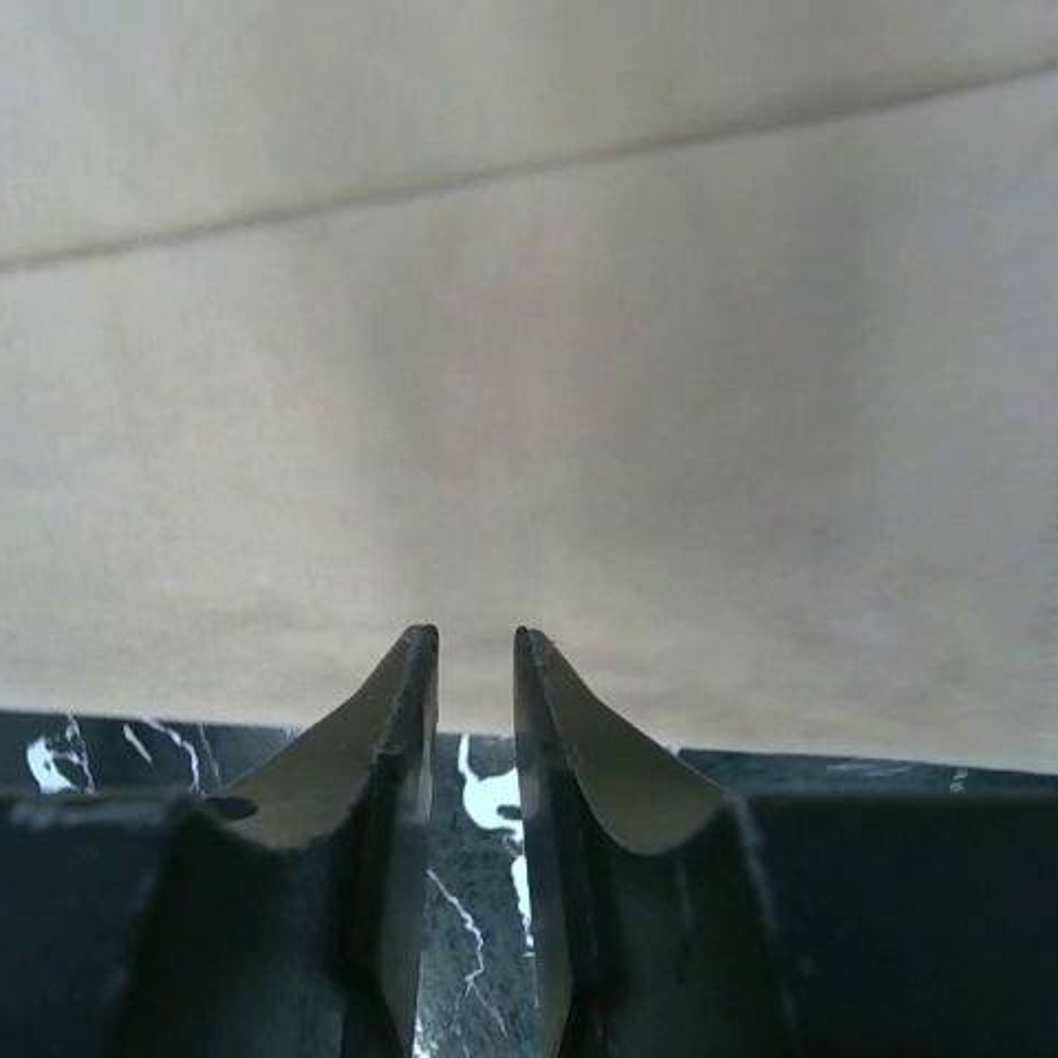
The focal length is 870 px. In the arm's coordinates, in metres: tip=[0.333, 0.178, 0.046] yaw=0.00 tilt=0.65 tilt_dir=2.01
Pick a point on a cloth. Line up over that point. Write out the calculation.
Cloth: at (721, 342)
Going straight down, the gripper lands at: (523, 588)
Offset right in the image ≈ 0.036 m
Offset up in the image ≈ 0.050 m
Image right, in the arm's axes = (cos(yaw), sin(yaw)) = (cos(0.00), sin(0.00)) = (1.000, 0.000)
Image up, in the arm's axes = (-sin(yaw), cos(yaw)) = (0.000, 1.000)
Move = offset right · image right + offset up · image up = 0.036 · (1.000, 0.000) + 0.050 · (0.000, 1.000) = (0.036, 0.050) m
Goal = tip + move = (0.333, 0.178) + (0.036, 0.050) = (0.369, 0.228) m
Distance to move = √(0.036² + 0.050²) = 0.062 m
Lined up already (within 0.02 m)? 0.062 ≥ 0.02, so no
